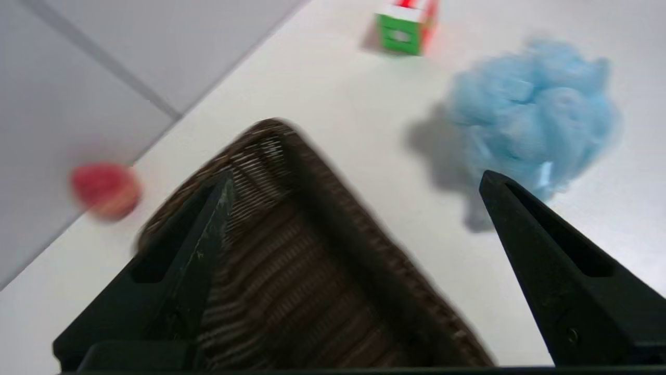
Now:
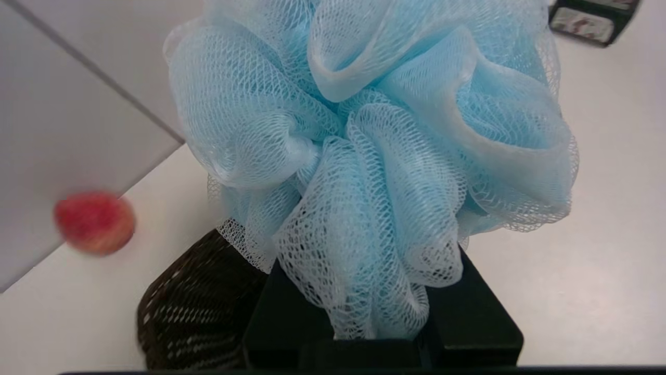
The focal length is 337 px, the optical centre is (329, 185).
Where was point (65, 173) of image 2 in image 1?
[76, 146]
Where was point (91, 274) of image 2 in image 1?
[105, 237]
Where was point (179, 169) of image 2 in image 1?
[177, 140]
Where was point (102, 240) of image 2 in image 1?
[110, 203]
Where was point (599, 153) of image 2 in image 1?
hidden
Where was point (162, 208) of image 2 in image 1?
[163, 176]
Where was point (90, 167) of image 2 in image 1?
[97, 141]
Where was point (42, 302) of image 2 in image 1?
[67, 263]
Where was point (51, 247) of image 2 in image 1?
[71, 217]
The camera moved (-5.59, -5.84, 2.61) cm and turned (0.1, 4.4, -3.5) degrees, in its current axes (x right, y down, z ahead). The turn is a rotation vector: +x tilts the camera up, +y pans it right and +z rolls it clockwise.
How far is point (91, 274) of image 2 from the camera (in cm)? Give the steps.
In image 1: (105, 237)
Lens distortion: small
With the camera's turn undone = (105, 237) rotated by (-0.1, -4.4, 3.5) degrees = (63, 225)
Disparity in y = 225 − 274 = -49 px
Pixels from centre = 225 − 185 = 40 px
Depth = (focal length × move down − pixels from centre × move ahead) / disparity = (337 × (-5.84) − 40 × 2.61) / (-49) = (-1968.08 − 104.4) / (-49) = -2072.48 / (-49) = 42.3 cm
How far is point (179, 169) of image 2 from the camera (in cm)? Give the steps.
In image 1: (177, 140)
Lens distortion: small
With the camera's turn undone = (177, 140) rotated by (-0.1, -4.4, 3.5) degrees = (148, 129)
Disparity in y = 129 − 169 = -40 px
Pixels from centre = 129 − 185 = -56 px
Depth = (focal length × move down − pixels from centre × move ahead) / disparity = (337 × (-5.84) − (-56) × 2.61) / (-40) = (-1968.08 − (-146.16)) / (-40) = -1821.92 / (-40) = 45.5 cm
